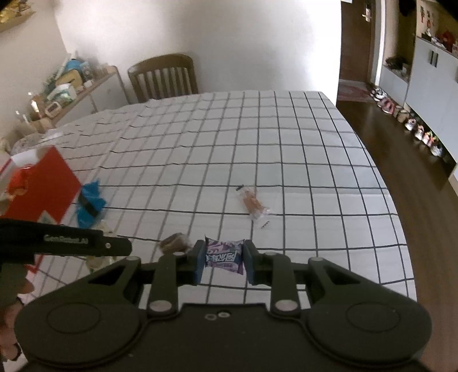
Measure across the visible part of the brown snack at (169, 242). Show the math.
True size ≈ 3.7 cm
Endpoints: (158, 244), (191, 241)
Size in pixels = √((191 − 158)² + (244 − 241)²) = 33 px
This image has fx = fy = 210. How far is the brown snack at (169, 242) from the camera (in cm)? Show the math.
Distance from the camera = focal length × true size / size in pixels = 210 × 3.7 / 33 = 23.5 cm
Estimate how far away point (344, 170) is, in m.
0.28
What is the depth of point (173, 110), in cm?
48.4
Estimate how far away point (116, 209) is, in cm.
30.0
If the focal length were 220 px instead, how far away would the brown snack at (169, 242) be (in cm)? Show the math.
Distance from the camera = focal length × true size / size in pixels = 220 × 3.7 / 33 = 24.7 cm
